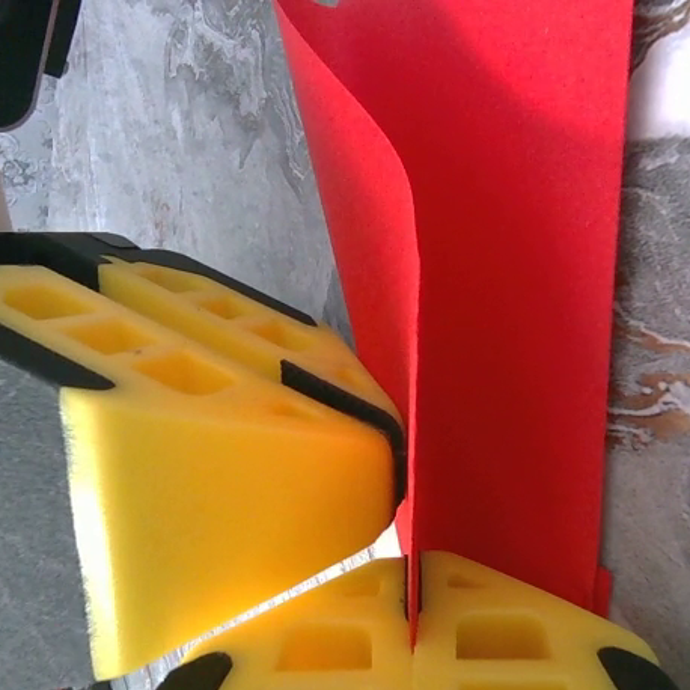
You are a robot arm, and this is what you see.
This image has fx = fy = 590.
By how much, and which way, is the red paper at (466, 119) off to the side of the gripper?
0.3 inches to the right
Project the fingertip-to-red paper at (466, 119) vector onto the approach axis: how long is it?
1.1 inches
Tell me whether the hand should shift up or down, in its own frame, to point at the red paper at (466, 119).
up
